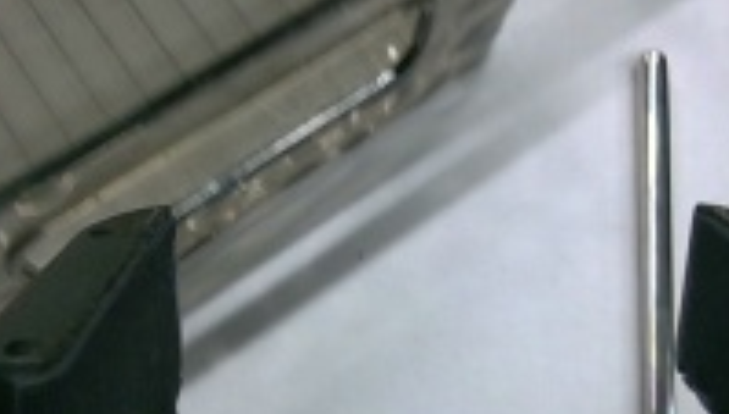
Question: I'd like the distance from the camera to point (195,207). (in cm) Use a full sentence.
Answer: In this image, the depth of point (195,207) is roughly 15.4 centimeters.

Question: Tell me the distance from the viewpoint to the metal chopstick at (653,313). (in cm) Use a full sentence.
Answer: From where the picture was taken, the metal chopstick at (653,313) is about 18.4 centimeters away.

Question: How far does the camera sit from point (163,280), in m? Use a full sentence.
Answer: Point (163,280) lies at roughly 0.092 meters from the camera.

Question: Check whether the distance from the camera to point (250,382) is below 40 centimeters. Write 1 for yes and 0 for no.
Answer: 1

